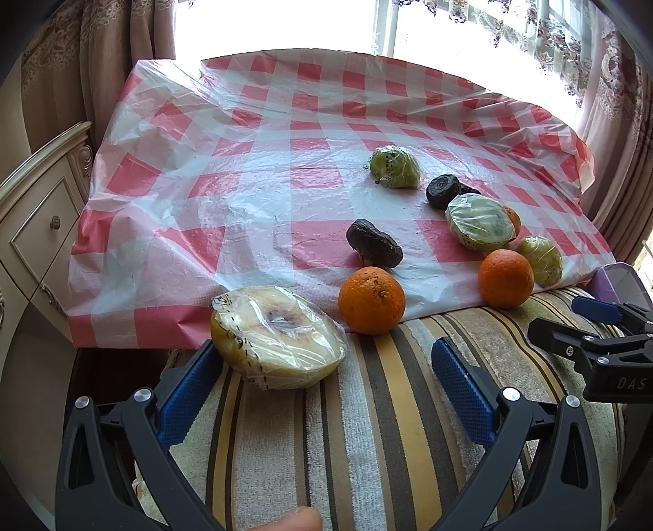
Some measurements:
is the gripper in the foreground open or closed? The gripper is open.
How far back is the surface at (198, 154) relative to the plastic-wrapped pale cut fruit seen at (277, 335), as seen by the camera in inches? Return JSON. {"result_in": 7.4}
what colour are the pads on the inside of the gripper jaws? The pads are blue.
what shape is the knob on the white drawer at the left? small and round
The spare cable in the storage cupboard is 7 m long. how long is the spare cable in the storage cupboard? The spare cable is 7 m long.
